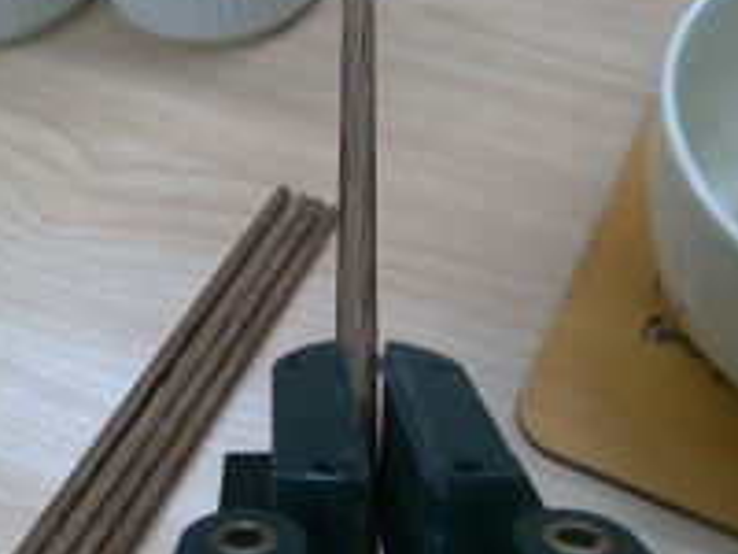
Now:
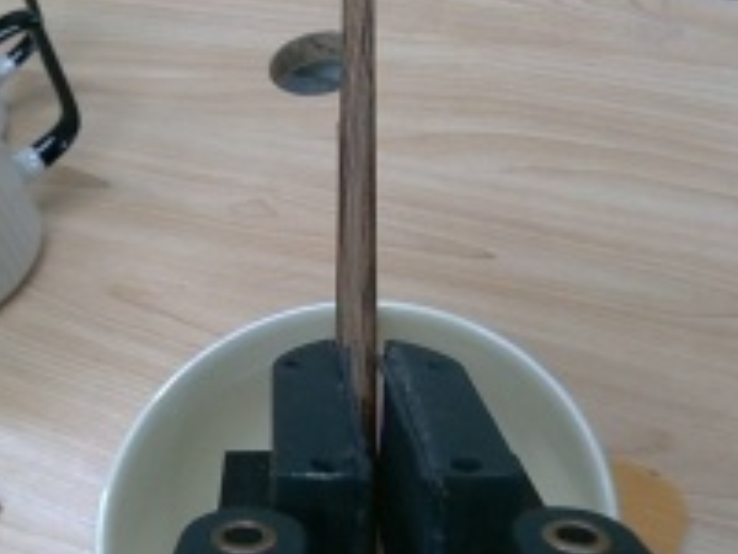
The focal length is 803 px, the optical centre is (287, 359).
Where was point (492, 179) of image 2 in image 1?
out of view
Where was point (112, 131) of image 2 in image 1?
out of view
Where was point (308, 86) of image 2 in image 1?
out of view
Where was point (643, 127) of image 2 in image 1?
out of view
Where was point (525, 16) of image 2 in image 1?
out of view
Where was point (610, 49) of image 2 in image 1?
out of view
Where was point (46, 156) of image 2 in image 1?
out of view
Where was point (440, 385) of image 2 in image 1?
on the gripper
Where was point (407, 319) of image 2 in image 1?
out of view
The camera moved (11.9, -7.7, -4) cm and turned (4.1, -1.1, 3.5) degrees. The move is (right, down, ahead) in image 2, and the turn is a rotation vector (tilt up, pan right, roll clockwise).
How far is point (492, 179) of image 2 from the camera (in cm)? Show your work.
Same point in image 1: out of view, so can't triangulate
Depth by eye ≈ 32.9 cm
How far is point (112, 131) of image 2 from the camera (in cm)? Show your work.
Same point in image 1: out of view, so can't triangulate
Depth by eye ≈ 38.7 cm
